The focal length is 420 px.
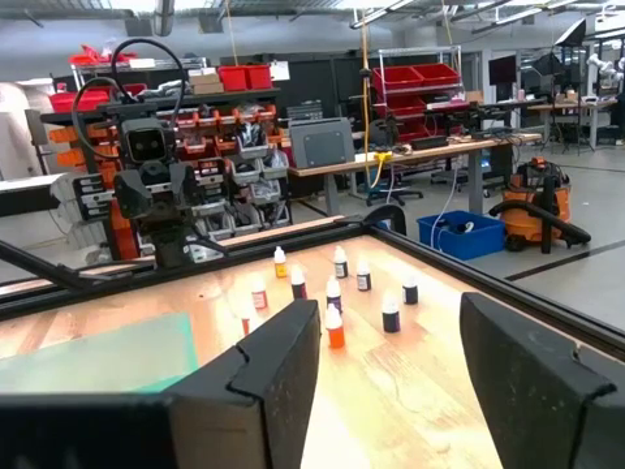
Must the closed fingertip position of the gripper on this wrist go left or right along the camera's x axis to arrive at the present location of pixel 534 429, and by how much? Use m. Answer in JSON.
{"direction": "right", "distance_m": 0.017}

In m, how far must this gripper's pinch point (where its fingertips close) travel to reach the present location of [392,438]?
0.255

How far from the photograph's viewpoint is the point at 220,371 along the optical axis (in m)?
0.065

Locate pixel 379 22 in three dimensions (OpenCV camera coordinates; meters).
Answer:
(0.820, -2.572, 5.038)

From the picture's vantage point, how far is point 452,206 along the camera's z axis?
3.529m

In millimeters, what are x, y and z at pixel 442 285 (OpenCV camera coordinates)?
(178, 70, 560)

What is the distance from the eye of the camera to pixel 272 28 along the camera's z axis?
16.136ft

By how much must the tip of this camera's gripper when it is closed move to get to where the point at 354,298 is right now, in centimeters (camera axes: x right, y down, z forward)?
(3.7, 6.8, 45.7)

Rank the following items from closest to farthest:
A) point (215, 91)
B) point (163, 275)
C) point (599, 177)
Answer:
point (163, 275) → point (215, 91) → point (599, 177)

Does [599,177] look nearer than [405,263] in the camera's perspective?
No

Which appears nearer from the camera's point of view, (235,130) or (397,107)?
(235,130)

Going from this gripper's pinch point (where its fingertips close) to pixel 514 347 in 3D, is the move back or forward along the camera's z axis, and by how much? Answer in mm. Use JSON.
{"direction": "back", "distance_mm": 33}

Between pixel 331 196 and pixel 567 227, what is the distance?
157.4cm

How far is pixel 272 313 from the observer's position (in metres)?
0.561

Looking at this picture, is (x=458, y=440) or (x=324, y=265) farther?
(x=324, y=265)

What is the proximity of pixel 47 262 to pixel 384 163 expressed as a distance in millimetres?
2047

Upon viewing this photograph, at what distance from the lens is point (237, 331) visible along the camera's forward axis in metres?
0.529

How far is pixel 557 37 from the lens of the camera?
507.7 centimetres

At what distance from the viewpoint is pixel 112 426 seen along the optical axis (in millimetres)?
36

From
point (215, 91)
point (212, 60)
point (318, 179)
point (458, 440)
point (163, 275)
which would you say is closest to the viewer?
point (458, 440)

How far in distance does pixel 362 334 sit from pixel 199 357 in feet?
0.605

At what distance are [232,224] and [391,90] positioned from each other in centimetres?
289.5

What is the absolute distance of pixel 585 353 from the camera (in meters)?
0.067

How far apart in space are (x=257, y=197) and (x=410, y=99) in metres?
2.899

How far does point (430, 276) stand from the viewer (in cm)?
59.4

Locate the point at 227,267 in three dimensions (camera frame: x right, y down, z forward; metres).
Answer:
(-0.147, 0.058, 0.751)

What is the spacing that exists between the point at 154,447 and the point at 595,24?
21.455 feet
